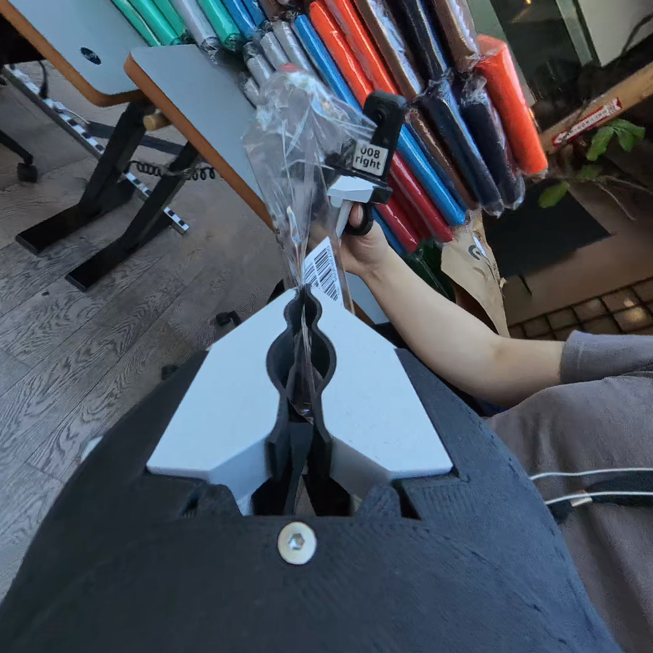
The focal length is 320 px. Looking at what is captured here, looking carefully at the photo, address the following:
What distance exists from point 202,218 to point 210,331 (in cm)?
67.0

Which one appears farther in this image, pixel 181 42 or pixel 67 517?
pixel 181 42

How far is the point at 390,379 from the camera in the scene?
0.285 feet

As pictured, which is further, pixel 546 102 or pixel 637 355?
pixel 546 102

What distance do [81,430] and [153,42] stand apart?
108.5 centimetres

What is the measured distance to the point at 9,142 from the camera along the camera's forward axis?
3.245 ft

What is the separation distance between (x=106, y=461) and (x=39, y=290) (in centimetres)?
132.5

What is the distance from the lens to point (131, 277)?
50.05 inches

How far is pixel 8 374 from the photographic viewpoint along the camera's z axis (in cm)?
88.2

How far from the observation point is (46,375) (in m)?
0.947

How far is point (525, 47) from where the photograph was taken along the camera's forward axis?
356.5 centimetres

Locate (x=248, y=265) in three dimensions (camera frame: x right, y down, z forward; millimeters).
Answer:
(-461, -351, 1830)

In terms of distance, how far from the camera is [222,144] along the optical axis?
0.612 meters

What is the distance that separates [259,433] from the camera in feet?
0.233

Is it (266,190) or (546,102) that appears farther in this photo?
(546,102)

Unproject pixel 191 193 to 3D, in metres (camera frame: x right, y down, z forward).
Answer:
(-0.748, -0.728, 1.705)

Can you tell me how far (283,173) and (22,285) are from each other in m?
1.289

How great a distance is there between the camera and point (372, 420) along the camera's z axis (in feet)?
0.248

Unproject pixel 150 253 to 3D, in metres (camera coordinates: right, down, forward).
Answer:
(-0.793, -0.322, 1.378)

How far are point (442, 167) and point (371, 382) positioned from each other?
2.603 feet

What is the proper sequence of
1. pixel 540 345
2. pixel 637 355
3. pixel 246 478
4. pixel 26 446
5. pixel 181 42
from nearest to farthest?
pixel 246 478, pixel 637 355, pixel 540 345, pixel 181 42, pixel 26 446

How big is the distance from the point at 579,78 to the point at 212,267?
4599mm

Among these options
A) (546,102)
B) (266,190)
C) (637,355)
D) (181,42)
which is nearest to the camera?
(266,190)
